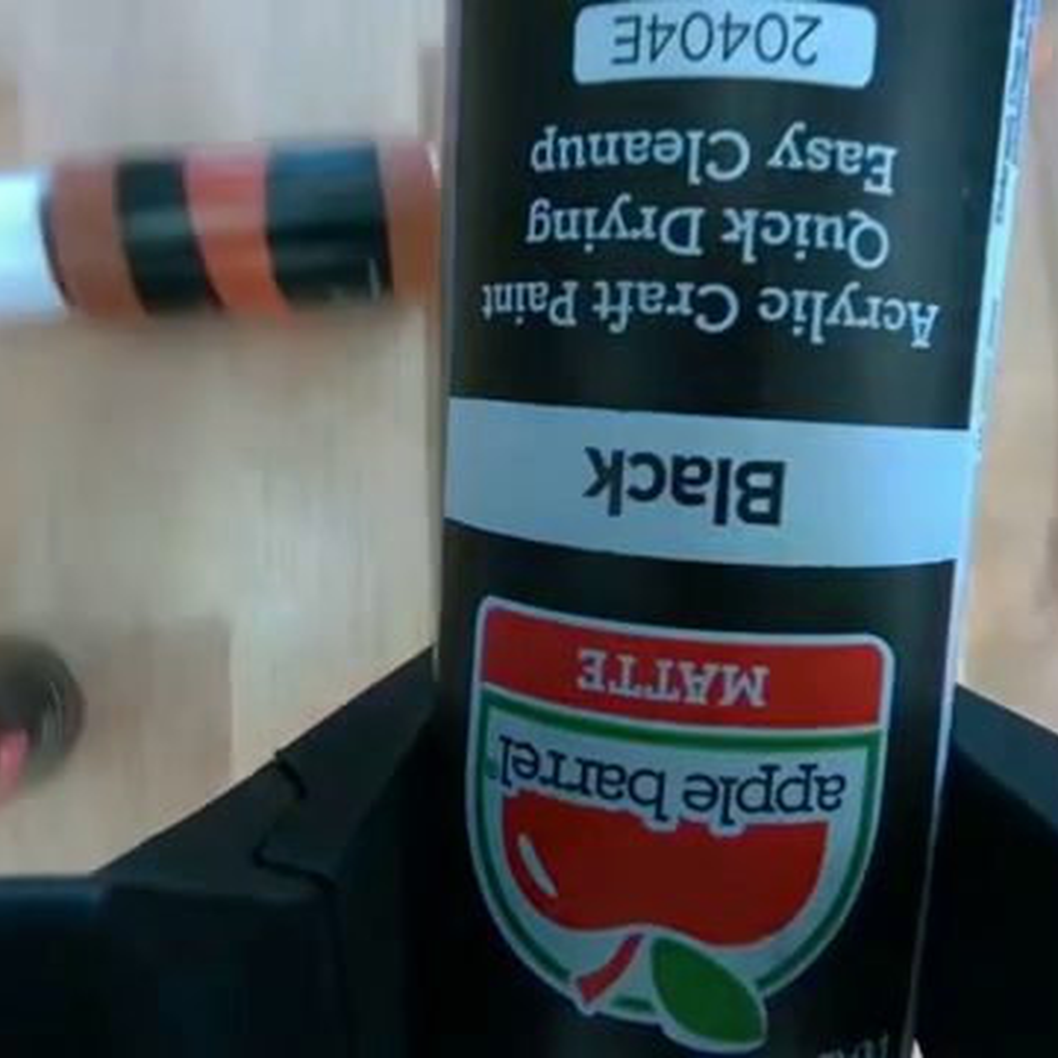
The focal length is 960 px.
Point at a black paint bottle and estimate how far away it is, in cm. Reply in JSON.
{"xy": [736, 160], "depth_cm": 6.8}
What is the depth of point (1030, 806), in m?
0.07
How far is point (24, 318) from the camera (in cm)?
22.1
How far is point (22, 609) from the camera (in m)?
0.21
